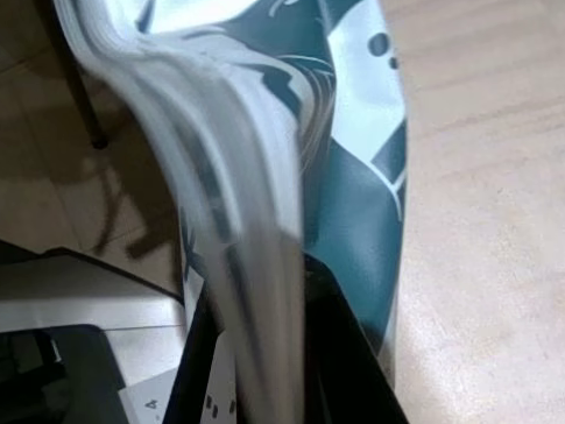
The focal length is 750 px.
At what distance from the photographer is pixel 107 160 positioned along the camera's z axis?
43.33 inches

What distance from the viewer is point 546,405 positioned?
0.271 metres

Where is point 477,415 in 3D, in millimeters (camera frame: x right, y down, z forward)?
(69, 72, 271)

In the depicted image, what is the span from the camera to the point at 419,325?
0.279 meters

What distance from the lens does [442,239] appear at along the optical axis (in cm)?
28.7

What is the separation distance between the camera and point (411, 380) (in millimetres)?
274

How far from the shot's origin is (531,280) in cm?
28.3

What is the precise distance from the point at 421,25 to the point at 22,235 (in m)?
0.889

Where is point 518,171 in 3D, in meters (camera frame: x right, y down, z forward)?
(0.087, -0.014, 0.294)

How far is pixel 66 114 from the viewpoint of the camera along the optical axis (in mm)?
1121

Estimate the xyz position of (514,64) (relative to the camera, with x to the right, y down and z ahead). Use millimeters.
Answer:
(87, -55, 304)

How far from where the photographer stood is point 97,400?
0.769 m

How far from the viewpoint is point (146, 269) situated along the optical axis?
1.059 m
